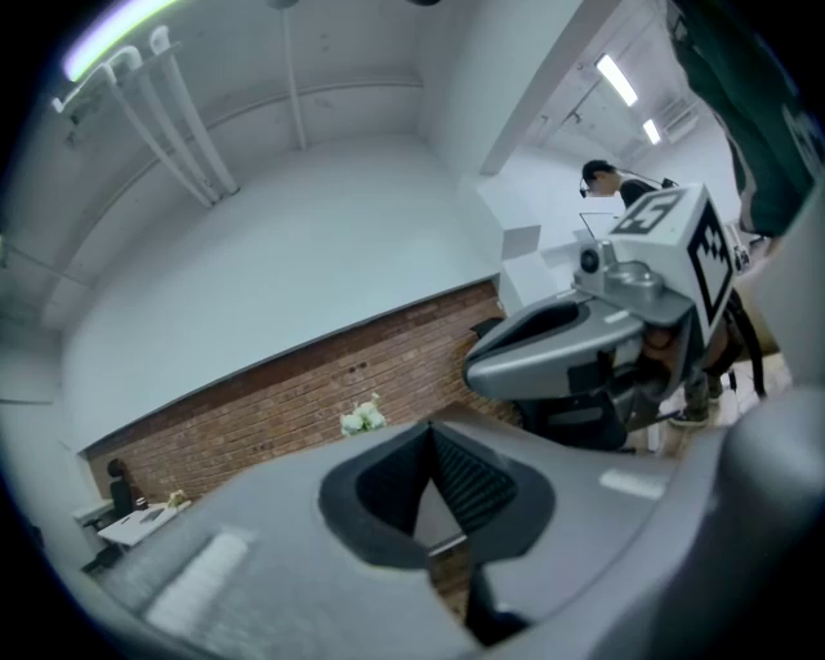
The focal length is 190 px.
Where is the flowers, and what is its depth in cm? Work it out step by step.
Location: (364, 417)
Edge pixels: (340, 423), (380, 409)
Size in pixels = sqrt((380 - 340)^2 + (423 - 409)^2) = 42 px
Physical size ≈ 14.0 cm
Depth = focal length * physical size / size in pixels = 190 * 14.0 / 42 = 63.3 cm
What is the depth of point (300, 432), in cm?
96.1
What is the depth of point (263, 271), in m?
0.954
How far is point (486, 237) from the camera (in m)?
1.242
